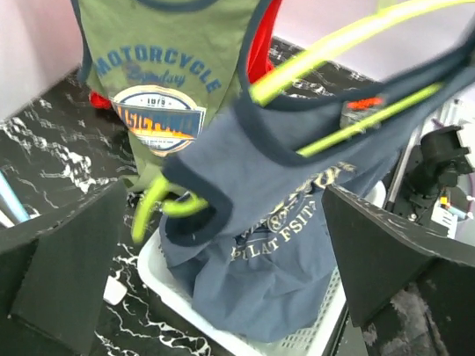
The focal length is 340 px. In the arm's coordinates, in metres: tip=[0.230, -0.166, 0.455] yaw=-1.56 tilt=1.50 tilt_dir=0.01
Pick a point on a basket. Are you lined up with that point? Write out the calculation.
Basket: at (308, 342)
Where the gripper would land if lowered vertically: (205, 326)
Offset right in the picture ~ 0.135 m
Offset up in the picture ~ -0.013 m
Picture right, in the arm's axes = (cos(yaw), sin(yaw)) = (cos(-1.56), sin(-1.56)) = (0.011, -1.000)
Picture up, in the arm's axes = (-sin(yaw), cos(yaw)) = (1.000, 0.011)
Move = offset right * picture right + offset up * picture up = 0.135 * (0.011, -1.000) + (-0.013) * (1.000, 0.011) = (-0.012, -0.135) m
Target = tip + move = (0.230, -0.166) + (-0.012, -0.135) = (0.218, -0.301) m
Distance to move = sqrt((-0.012)**2 + (-0.135)**2) = 0.136 m
Lined up (within 0.02 m)? 0.136 >= 0.02, so no
